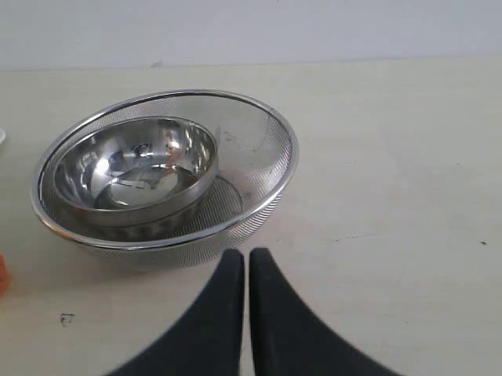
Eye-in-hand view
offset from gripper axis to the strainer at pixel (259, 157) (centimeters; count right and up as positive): (1.1, -3.6)
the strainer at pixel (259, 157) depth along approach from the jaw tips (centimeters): 22.9
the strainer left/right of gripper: right
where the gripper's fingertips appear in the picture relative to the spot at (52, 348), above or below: above
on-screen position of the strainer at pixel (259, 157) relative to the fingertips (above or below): above
